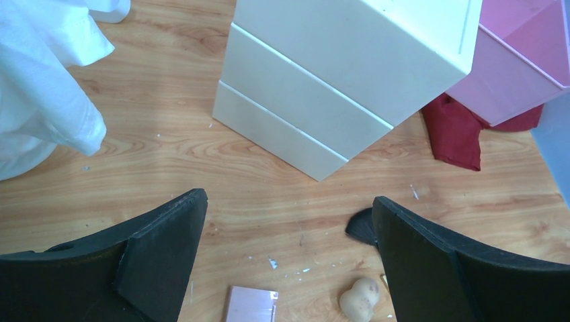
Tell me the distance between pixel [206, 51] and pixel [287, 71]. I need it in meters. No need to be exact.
0.21 m

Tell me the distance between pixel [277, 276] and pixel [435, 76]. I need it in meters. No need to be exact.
0.26 m

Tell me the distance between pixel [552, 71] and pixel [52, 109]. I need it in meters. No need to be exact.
0.40 m

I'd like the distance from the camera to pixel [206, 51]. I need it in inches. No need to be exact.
16 in

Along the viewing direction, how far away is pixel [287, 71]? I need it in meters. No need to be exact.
0.26 m

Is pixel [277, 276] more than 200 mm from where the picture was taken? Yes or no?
Yes

